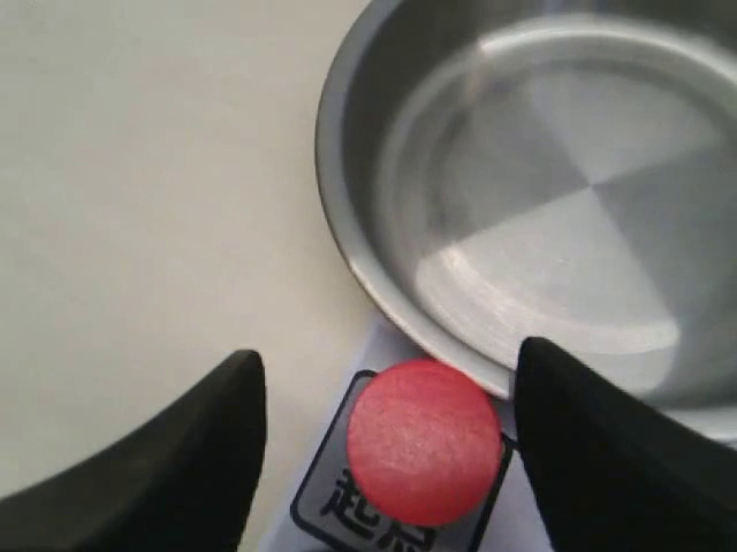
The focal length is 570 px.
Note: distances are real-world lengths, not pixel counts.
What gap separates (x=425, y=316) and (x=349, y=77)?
84 millimetres

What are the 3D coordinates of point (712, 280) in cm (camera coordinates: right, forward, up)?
(11.1, 18.4, -0.9)

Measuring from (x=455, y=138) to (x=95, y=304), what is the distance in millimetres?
147

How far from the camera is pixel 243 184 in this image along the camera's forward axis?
222 mm

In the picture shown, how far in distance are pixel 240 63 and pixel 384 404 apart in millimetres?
177

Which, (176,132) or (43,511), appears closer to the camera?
(43,511)

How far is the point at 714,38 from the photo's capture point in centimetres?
20.9

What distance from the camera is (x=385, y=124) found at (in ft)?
0.68

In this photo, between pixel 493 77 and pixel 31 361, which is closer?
pixel 31 361

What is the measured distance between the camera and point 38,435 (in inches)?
7.55

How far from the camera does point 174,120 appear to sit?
0.24 metres

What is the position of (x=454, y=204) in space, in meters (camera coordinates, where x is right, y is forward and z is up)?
(0.031, 0.206, 0.018)

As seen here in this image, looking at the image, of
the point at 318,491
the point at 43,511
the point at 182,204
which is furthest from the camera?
the point at 182,204

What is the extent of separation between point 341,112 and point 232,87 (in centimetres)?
8.6

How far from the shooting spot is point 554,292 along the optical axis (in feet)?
0.62

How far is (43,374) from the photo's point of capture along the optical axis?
0.657 feet

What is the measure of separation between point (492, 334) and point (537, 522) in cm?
5.6

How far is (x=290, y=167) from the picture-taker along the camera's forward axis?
0.22 meters

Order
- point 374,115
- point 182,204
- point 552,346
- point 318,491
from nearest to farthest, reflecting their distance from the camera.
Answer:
point 552,346, point 318,491, point 374,115, point 182,204

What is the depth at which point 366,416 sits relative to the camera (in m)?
0.13

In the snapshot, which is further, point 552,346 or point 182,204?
point 182,204

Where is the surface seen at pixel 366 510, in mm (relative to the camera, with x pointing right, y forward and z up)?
(0, 170, -77)
